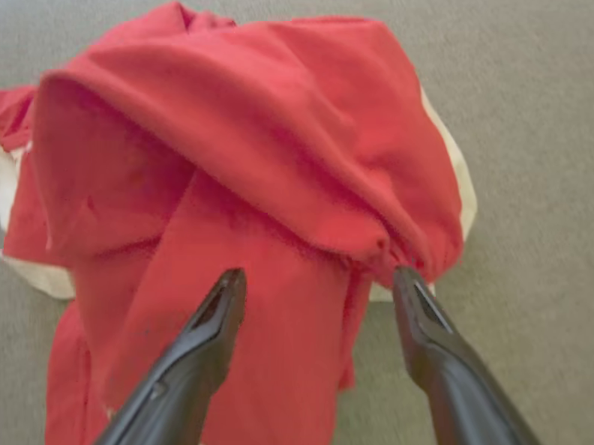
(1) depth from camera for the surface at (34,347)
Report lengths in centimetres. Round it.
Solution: It's roughly 19 centimetres from the lens.
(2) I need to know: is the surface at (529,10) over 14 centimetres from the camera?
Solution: yes
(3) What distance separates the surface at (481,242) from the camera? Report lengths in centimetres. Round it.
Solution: Roughly 22 centimetres.
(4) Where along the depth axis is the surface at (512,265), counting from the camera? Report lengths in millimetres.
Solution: Estimated at 219 millimetres.
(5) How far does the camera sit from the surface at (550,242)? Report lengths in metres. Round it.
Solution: Roughly 0.23 metres from the viewpoint.
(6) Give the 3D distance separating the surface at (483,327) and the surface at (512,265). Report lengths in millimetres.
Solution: Looks like 44 millimetres.
